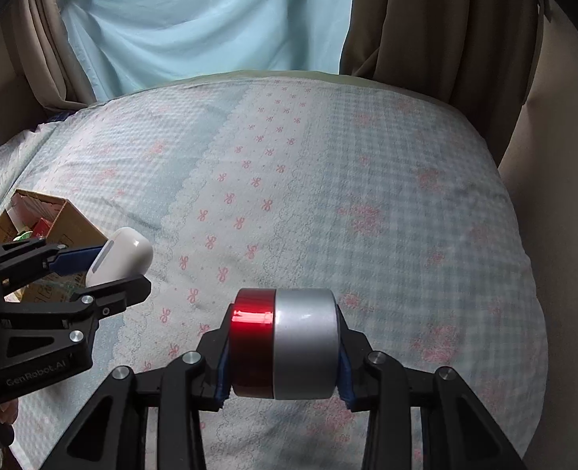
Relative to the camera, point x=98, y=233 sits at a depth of 23.7 cm.
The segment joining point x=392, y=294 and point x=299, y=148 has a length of 22.4 cm.
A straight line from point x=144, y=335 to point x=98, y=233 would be 14.5 cm long.
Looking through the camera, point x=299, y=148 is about 32.3 cm away.
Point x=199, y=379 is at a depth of 6.4 cm.
